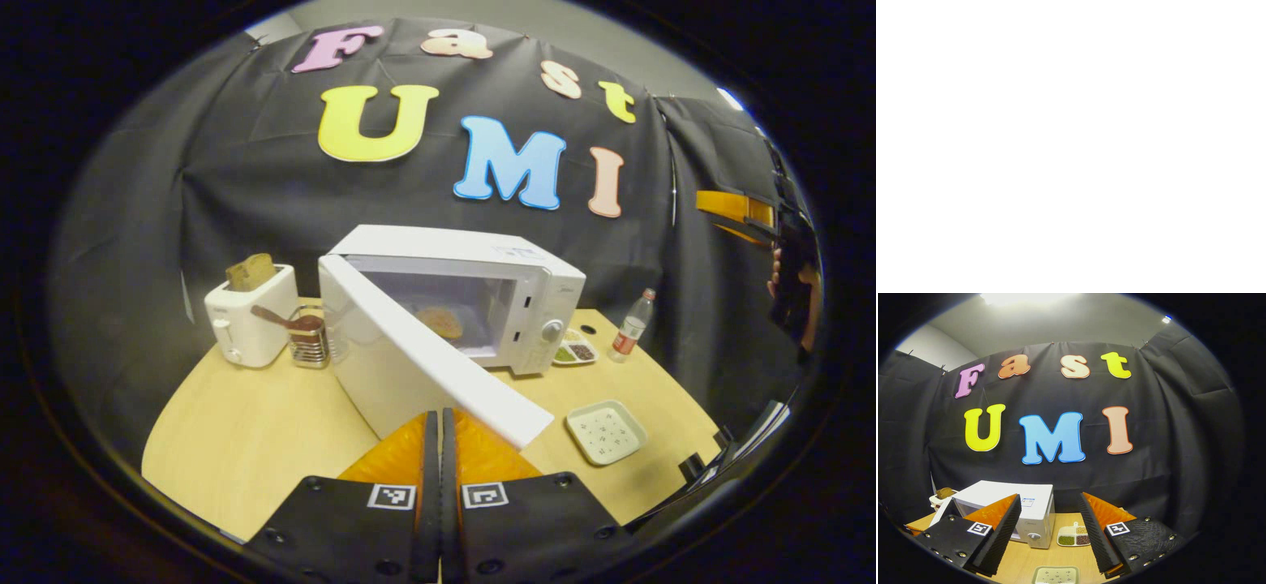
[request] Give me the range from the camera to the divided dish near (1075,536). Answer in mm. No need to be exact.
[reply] 413
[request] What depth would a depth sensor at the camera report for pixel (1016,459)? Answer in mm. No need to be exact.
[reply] 633
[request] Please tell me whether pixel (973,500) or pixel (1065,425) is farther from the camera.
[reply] pixel (1065,425)
